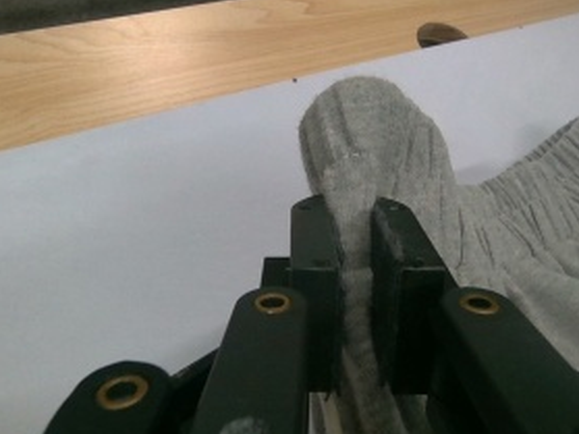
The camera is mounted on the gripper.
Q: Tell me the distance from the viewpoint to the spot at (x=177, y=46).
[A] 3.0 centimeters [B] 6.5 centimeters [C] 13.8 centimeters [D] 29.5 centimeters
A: [D]
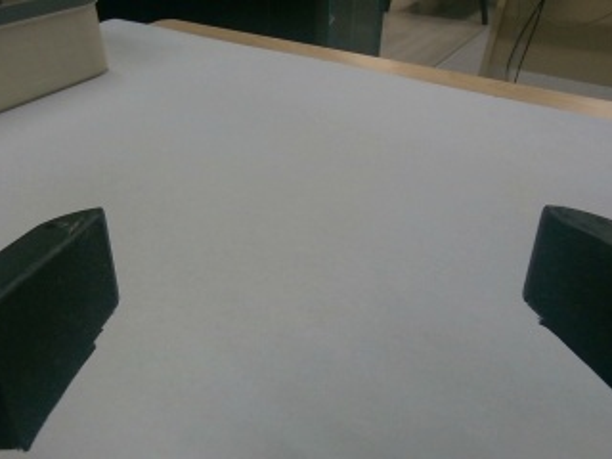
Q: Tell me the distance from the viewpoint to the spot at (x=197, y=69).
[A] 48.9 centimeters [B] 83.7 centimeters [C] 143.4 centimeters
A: [A]
